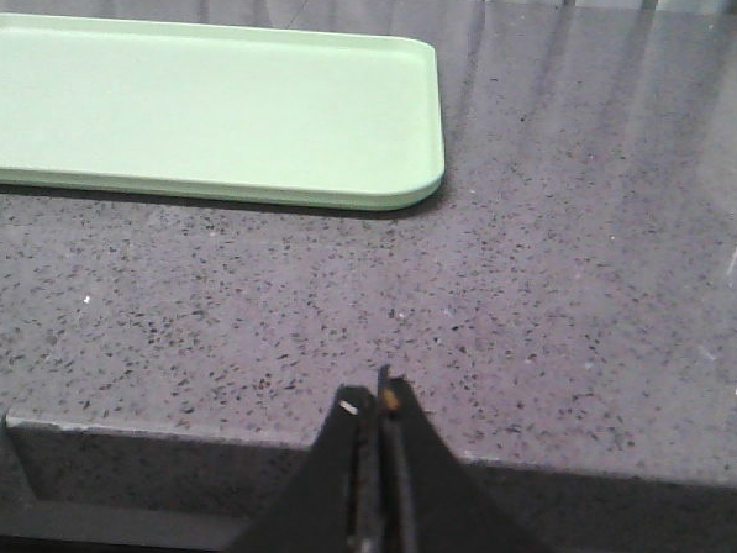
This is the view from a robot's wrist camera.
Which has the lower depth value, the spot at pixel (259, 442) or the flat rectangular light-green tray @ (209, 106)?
spot at pixel (259, 442)
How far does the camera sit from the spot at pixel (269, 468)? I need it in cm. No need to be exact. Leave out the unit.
18
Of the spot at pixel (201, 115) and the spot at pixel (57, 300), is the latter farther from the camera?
no
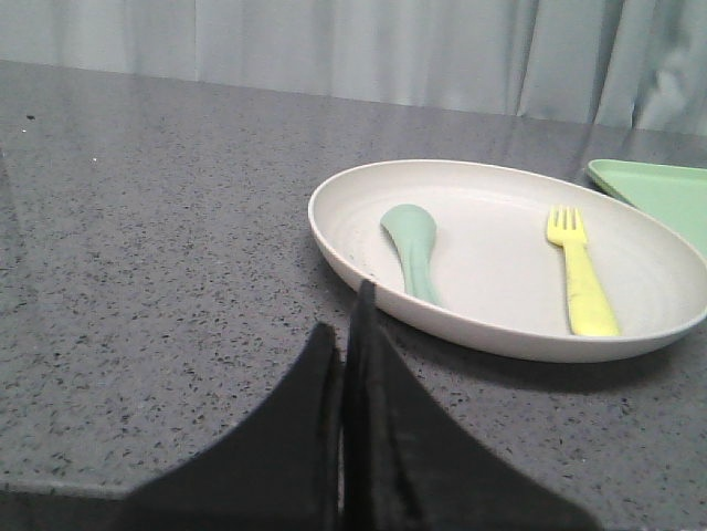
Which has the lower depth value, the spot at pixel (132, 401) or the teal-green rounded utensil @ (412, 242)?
spot at pixel (132, 401)
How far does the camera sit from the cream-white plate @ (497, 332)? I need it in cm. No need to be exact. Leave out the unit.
23
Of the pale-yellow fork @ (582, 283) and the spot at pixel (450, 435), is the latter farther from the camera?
no
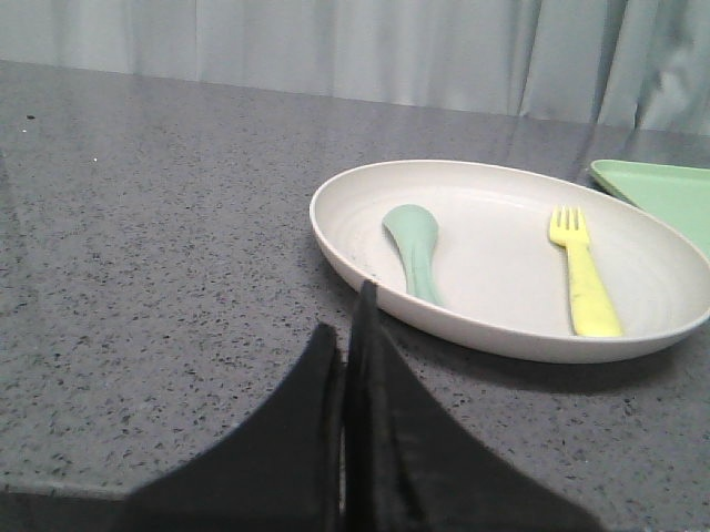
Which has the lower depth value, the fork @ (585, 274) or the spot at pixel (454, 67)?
fork @ (585, 274)
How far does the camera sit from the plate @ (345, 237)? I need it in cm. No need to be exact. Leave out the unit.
33
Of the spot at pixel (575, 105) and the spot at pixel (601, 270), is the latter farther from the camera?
no
